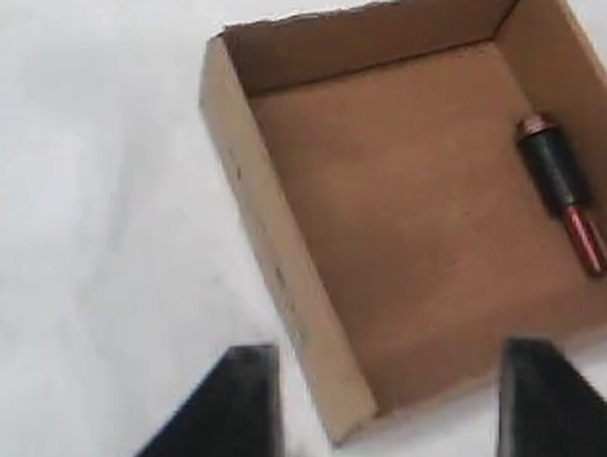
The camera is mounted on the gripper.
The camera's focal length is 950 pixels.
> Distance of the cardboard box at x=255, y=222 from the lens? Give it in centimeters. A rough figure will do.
Roughly 35 centimeters.
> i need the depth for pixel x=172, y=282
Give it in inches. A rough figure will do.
14 inches from the camera.
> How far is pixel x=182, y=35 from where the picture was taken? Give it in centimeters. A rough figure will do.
40 centimeters, roughly.
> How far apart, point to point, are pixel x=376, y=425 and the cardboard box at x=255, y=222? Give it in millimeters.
About 85 millimeters, straight-line.
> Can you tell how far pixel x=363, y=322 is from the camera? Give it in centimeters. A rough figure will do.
The depth is 36 centimeters.
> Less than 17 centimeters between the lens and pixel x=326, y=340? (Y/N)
N
